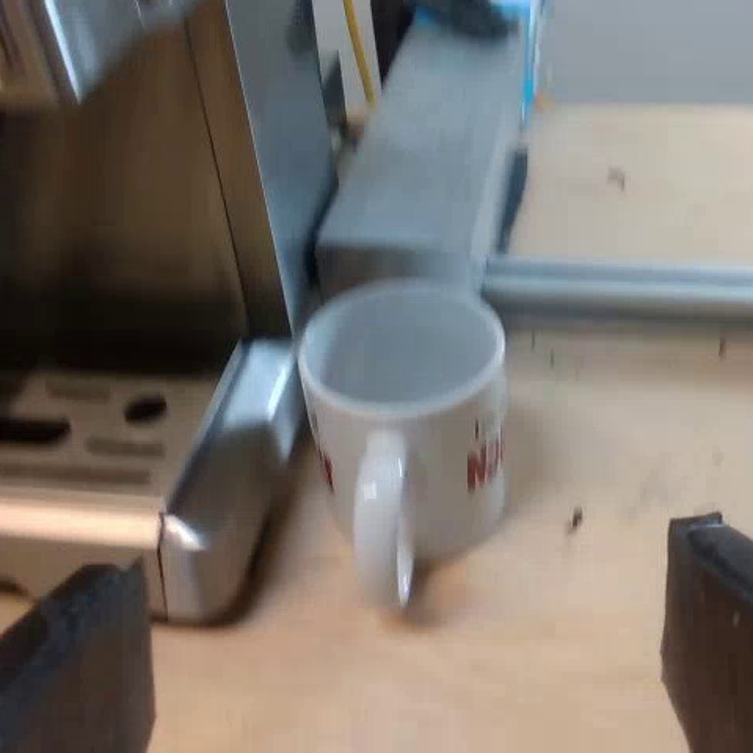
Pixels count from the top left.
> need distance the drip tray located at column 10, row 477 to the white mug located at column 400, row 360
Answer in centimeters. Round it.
17 cm
